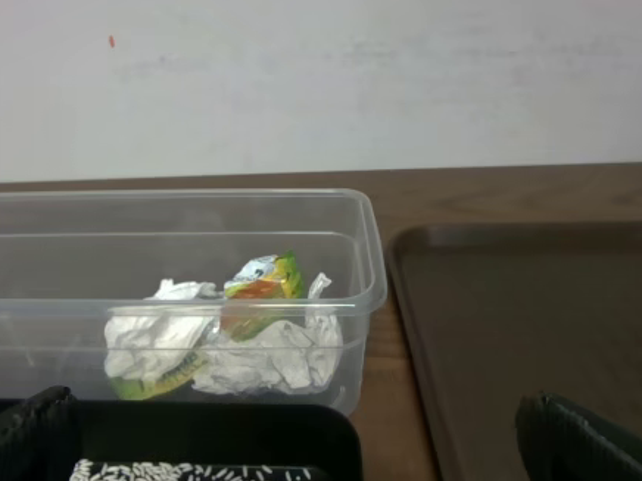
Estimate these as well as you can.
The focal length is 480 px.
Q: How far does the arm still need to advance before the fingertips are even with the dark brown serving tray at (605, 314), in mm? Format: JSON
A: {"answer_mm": 232}
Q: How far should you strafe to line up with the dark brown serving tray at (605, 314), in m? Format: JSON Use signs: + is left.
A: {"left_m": -0.234}
